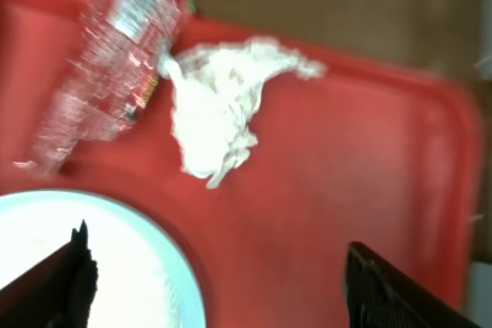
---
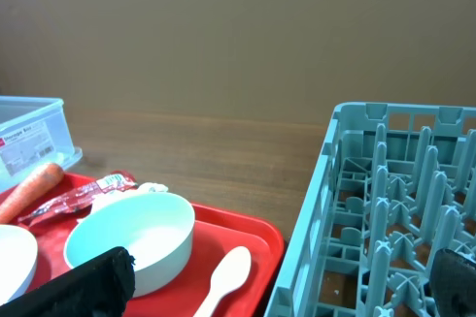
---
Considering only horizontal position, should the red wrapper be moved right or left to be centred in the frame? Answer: Right.
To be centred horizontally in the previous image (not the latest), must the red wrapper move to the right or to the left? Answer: Right.
